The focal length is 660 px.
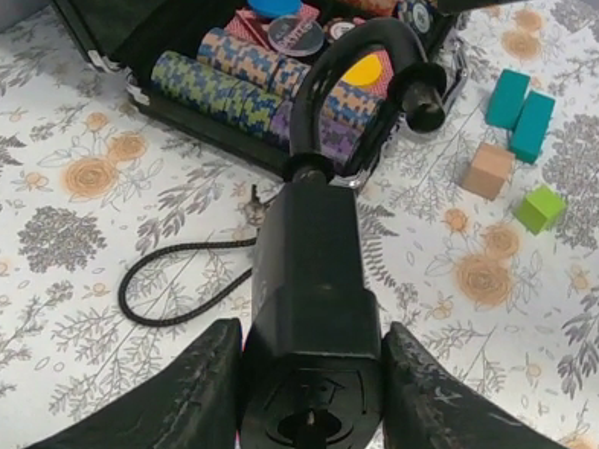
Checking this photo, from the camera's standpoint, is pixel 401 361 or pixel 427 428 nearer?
pixel 427 428

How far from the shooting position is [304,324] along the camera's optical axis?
12.1 centimetres

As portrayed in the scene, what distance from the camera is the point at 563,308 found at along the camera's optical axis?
19.12 inches

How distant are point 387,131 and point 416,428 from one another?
445mm

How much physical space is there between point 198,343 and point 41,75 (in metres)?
0.517

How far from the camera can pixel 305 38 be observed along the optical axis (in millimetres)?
593

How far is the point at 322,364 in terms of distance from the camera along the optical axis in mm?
119

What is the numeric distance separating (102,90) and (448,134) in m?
0.301

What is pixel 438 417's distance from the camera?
3.44 inches

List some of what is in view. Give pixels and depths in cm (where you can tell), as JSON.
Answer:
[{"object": "shackle", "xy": [358, 72]}, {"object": "black padlock", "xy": [313, 285], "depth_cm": 12.8}]

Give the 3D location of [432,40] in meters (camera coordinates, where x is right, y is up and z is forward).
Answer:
(0.120, 0.166, 0.595)

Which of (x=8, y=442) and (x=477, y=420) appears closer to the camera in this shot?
(x=477, y=420)

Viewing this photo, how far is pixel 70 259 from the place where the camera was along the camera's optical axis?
477 mm

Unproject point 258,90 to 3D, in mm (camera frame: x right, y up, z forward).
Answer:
(-32, 105, 522)

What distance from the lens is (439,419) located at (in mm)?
87

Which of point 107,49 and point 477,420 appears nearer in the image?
point 477,420

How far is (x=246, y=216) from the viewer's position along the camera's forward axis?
0.510 metres
